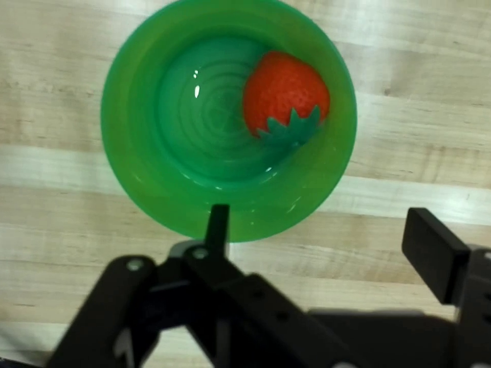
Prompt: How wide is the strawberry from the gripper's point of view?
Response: Probably around 4.5 cm.

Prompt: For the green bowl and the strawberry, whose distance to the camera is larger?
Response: The green bowl is the farther one.

